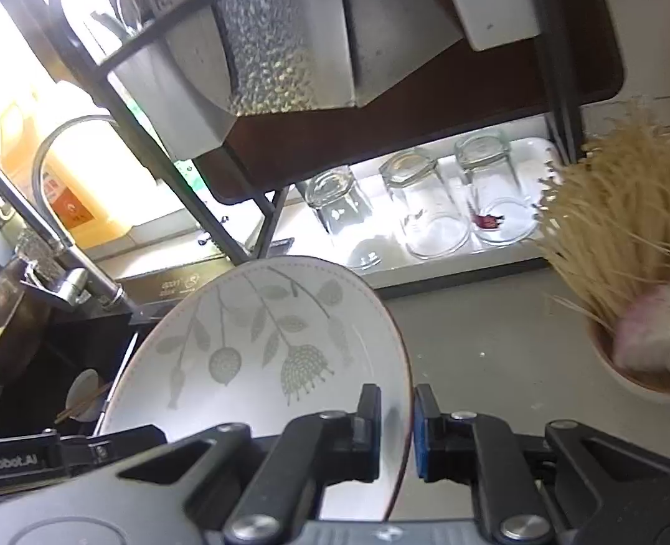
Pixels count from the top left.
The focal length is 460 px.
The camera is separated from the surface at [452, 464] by 0.09 metres.
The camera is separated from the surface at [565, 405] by 0.27 metres.
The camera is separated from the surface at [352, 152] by 0.38 metres.
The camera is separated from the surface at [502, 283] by 0.37 metres.
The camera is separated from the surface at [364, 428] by 0.10 metres.
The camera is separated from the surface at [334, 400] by 0.18 metres.
